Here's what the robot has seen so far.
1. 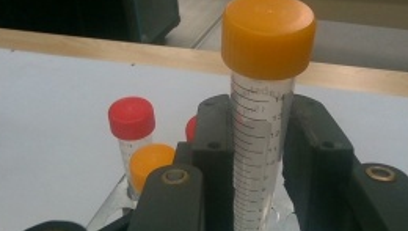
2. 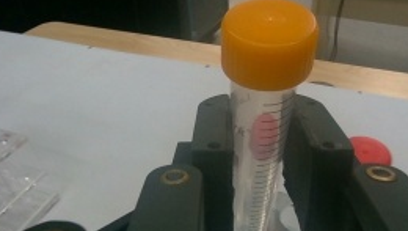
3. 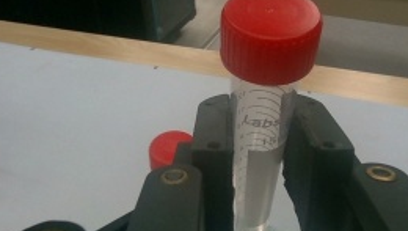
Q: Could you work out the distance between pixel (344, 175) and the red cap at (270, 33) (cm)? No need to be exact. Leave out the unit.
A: 4
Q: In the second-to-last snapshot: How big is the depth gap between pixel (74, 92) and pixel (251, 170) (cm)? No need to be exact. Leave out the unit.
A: 35
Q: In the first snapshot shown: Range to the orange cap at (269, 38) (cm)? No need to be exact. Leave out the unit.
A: 6
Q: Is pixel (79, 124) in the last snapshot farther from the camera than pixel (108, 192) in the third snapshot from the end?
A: Yes.
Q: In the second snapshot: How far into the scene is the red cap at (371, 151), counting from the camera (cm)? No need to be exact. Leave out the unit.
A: 13
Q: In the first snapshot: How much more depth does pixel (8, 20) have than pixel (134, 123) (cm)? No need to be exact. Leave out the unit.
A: 119
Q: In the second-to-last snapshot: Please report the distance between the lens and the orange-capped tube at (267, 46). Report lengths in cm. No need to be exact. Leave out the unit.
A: 7
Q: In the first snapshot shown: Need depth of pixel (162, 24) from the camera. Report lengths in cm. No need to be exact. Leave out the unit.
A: 201
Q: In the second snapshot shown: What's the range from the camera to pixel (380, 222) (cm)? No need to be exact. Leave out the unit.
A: 6
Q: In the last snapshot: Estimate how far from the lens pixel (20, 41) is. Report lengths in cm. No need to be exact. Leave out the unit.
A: 59
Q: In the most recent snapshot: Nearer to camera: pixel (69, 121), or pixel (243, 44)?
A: pixel (243, 44)
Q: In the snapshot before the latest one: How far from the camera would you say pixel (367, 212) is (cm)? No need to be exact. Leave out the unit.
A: 6
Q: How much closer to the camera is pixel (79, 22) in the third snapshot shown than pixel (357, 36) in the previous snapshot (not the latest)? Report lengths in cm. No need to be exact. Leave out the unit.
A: 63
